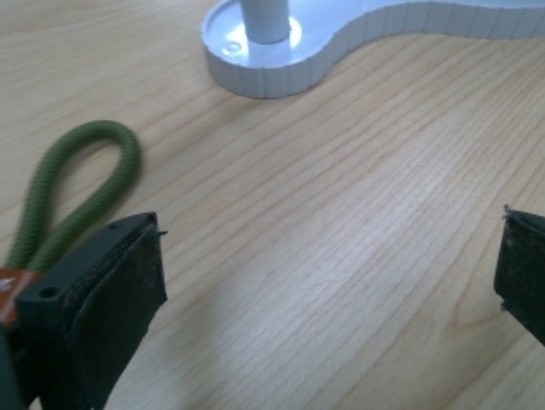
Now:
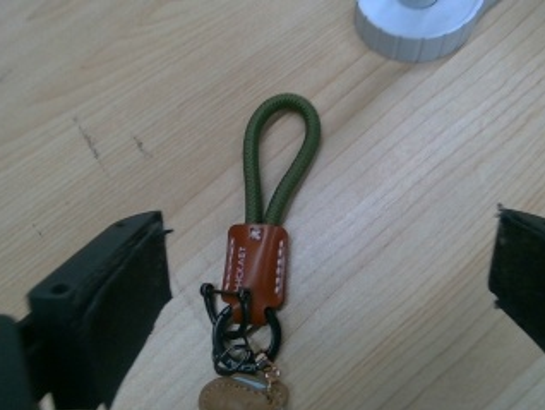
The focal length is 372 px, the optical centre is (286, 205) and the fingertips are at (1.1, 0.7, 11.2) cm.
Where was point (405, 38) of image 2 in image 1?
[244, 67]
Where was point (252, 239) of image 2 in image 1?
out of view
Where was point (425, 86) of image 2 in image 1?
[272, 122]
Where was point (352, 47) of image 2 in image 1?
[199, 82]
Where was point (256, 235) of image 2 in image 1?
[4, 285]
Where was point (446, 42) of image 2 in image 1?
[292, 75]
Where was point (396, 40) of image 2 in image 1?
[236, 69]
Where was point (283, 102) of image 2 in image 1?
[99, 129]
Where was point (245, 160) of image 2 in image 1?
[28, 198]
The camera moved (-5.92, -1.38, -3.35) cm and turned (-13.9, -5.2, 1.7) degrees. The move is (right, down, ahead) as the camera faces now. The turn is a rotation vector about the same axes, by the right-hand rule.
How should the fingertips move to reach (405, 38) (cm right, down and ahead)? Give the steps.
In image 1: (244, 67)
Lens distortion: small
With the camera's turn undone = (244, 67) rotated by (13.9, 5.2, -1.7) degrees = (269, -46)
Shift in x = 269 - 405 = -136 px
Pixels from centre = 269 - 286 = -17 px
Depth = (focal length · move right - pixels from centre · move ahead) / shift = (372 · (-5.92) - (-17) · (-3.35)) / (-136) = (-2202.24 - 56.95) / (-136) = -2259.19 / (-136) = 16.6 cm
Right of the camera = (x - centre x) · depth / focal length = (405 - 286) · 16.6 / 372 = 5.3 cm
Down from the camera = (y - centre y) · depth / focal length = (38 - 205) · 16.6 / 372 = -7.5 cm
From the fingertips = (right, down, depth) - fingertips = (5.3, -7.5, 16.6) - (1.1, 0.7, 11.2) = (4.2, -8.2, 5.4) cm
Would closing now pinch that exact spot? no
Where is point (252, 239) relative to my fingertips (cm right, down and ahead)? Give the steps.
In image 1: out of view, so can't triangulate
Estimated depth ≈ 15.0 cm
Right of the camera = (x - centre x) · depth / focal length = (252 - 286) · 15.0 / 372 = -1.4 cm
Down from the camera = (y - centre y) · depth / focal length = (239 - 205) · 15.0 / 372 = 1.4 cm
From the fingertips = (right, down, depth) - fingertips = (-1.4, 1.4, 15.0) - (1.1, 0.7, 11.2) = (-2.5, 0.7, 3.8) cm
Would closing now pinch that exact spot? no
